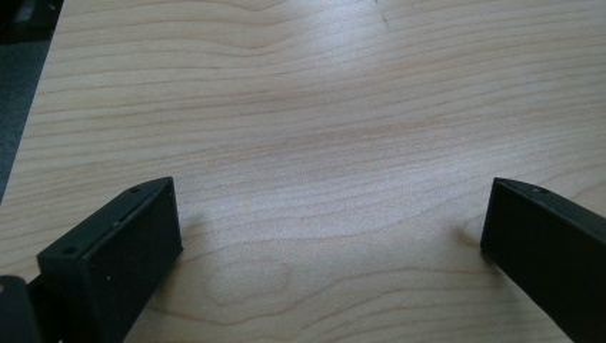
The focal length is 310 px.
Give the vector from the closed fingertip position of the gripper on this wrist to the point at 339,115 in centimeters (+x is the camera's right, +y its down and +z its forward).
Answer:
(0.4, -2.9, 0.4)

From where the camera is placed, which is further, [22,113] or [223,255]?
[22,113]

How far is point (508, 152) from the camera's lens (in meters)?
0.11

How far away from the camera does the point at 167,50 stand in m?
0.13

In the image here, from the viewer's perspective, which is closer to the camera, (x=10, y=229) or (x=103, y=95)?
(x=10, y=229)

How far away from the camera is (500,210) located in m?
0.08

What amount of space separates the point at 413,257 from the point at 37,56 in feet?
4.66

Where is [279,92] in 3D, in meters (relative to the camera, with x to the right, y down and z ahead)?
(-0.009, -0.031, 0.122)

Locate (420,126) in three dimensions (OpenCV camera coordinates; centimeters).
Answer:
(4.4, -1.7, 11.6)

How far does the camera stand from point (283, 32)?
0.14 meters

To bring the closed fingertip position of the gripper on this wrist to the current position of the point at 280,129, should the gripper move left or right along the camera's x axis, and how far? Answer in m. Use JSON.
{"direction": "left", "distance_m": 0.018}

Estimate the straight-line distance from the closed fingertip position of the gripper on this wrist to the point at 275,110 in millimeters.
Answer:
37

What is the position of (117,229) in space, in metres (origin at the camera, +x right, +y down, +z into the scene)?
(-0.037, 0.011, 0.061)

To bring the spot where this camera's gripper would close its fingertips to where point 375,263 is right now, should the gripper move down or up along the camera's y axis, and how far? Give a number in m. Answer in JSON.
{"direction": "down", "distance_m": 0.021}

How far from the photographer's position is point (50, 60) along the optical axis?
12.9cm

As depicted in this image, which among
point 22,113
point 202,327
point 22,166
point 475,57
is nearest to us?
point 202,327

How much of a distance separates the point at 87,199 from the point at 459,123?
0.14 metres

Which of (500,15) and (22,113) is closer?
(500,15)

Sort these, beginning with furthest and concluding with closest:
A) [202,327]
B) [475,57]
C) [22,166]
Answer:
[475,57] → [22,166] → [202,327]

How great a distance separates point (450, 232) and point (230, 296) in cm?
7.1

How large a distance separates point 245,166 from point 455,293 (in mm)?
77

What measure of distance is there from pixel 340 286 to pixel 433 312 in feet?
0.09

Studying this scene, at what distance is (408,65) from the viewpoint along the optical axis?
12.9 cm

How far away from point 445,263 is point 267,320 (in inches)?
2.20

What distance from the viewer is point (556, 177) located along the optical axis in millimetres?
108

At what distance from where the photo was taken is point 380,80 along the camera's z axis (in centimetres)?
12.5

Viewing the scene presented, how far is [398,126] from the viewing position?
0.380 feet
